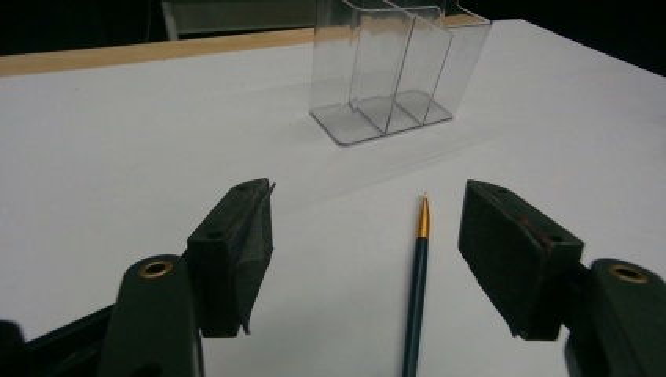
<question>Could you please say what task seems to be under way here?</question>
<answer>The gripper seems to be getting ready to pick up the slim pen-like object, perhaps to put it in the clear holder.</answer>
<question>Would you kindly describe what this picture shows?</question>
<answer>Two dark gripper jaws are open on either side of a slim dark pen-like object with a golden tip, with a clear plastic divided holder behind it on a white surface.</answer>
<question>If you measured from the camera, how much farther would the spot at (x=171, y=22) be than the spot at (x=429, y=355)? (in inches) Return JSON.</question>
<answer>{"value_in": 49.8}</answer>
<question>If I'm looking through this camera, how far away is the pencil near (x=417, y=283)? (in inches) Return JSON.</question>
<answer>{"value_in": 7.1}</answer>
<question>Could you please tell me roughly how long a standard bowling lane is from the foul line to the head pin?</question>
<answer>About 18 metres (60 feet)</answer>
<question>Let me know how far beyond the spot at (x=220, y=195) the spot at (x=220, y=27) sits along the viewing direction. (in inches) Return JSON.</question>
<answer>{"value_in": 53.2}</answer>
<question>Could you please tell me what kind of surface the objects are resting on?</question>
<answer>A white-covered tabletop</answer>
